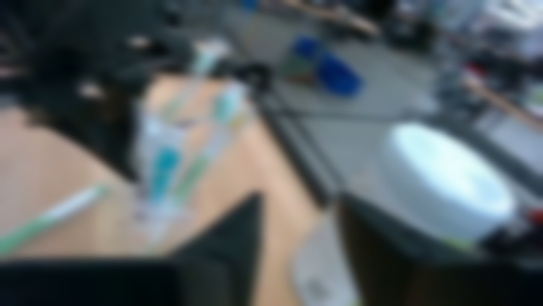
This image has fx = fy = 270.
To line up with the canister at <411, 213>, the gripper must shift right.
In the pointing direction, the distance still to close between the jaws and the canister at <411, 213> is 2.8 in.
